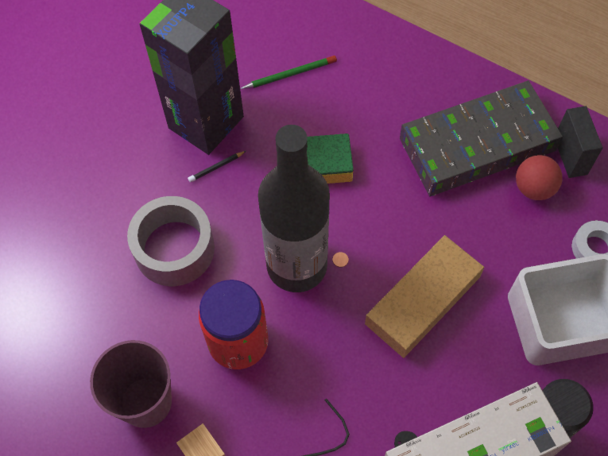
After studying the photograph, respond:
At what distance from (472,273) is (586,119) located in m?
0.248

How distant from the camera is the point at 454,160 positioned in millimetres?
1131

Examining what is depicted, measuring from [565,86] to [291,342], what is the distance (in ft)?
3.974

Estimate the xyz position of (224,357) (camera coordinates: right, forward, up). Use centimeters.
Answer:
(-9.0, 101.3, -14.7)

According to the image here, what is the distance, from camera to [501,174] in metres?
1.164

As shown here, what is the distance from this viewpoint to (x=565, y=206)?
3.749 ft

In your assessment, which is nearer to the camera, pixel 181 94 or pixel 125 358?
pixel 125 358

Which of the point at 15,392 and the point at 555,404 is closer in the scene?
the point at 555,404

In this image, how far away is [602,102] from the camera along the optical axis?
6.545 ft

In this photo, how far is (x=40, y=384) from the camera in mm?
1049

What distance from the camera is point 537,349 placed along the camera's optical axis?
1.014m

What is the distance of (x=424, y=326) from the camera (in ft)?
3.408

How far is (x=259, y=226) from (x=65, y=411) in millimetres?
323

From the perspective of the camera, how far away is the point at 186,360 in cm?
106.0

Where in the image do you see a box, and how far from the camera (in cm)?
[578,141], 110.5 cm

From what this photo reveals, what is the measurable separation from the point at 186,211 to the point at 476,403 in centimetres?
41.6

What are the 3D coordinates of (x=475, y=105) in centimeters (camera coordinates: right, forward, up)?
(22.4, 116.6, 16.0)

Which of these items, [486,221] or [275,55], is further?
[275,55]

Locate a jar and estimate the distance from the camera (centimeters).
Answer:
(234,324), 95.7 centimeters

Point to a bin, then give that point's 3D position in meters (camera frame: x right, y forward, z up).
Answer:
(566, 309), at (0.316, 1.079, -0.098)

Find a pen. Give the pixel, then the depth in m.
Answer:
[291, 72], 1.226 m
